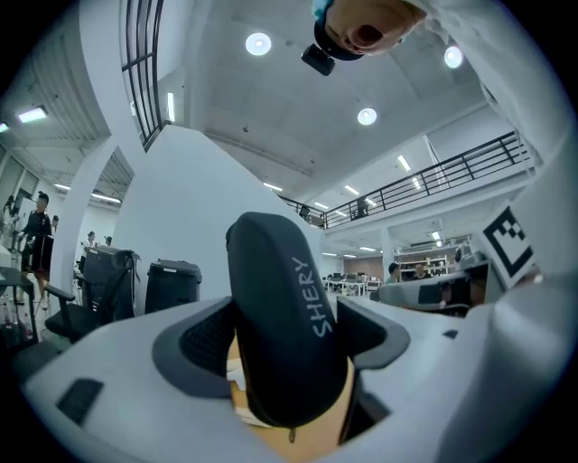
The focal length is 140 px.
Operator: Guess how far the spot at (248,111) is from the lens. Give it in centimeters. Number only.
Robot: 316.2
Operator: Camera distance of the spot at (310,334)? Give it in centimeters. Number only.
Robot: 7.1
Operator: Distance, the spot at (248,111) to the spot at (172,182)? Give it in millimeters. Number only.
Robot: 3241
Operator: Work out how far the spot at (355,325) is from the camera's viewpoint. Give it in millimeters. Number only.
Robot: 74
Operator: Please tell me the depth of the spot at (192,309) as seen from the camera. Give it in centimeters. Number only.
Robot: 6.9
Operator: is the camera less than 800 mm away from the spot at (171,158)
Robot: No
